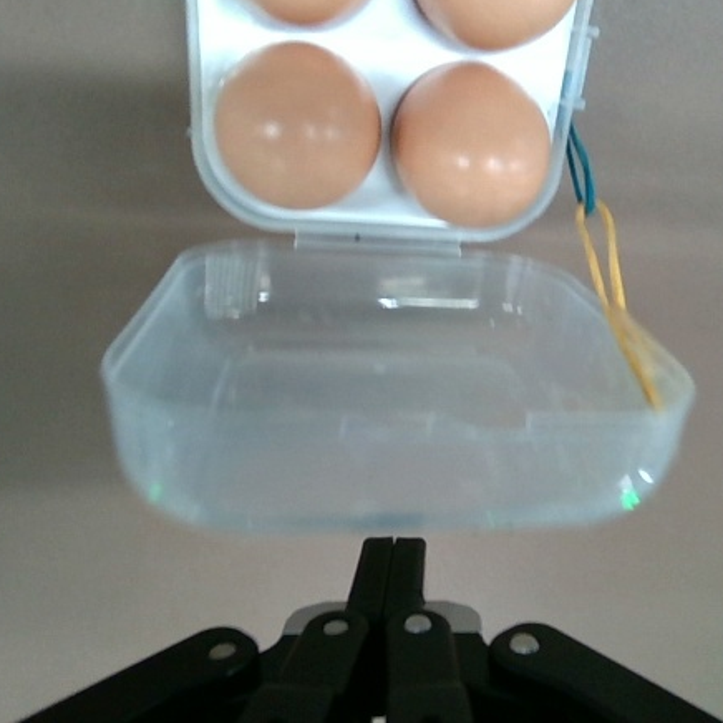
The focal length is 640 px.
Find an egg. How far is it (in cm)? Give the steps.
Location: (299, 121)
Opposite edges: (236, 72), (358, 186)
Apparent size = √((358 − 236)² + (186 − 72)²) = 167 px
Actual size ≈ 4.0 cm
Distance = focal length × actual size / apparent size = 640 × 4.0 / 167 = 15.3 cm
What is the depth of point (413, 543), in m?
0.15
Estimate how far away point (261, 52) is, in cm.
15.8
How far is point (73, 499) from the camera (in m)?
0.25
